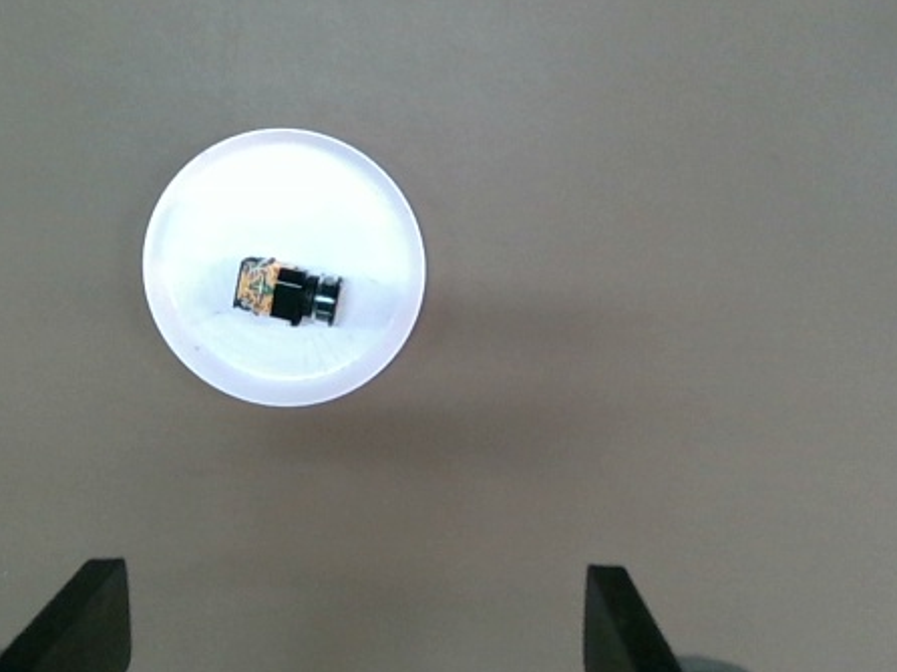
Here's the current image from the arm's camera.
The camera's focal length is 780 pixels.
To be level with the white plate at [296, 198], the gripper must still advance 36.7 centimetres.
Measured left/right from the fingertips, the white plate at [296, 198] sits 6.4 centimetres to the left.
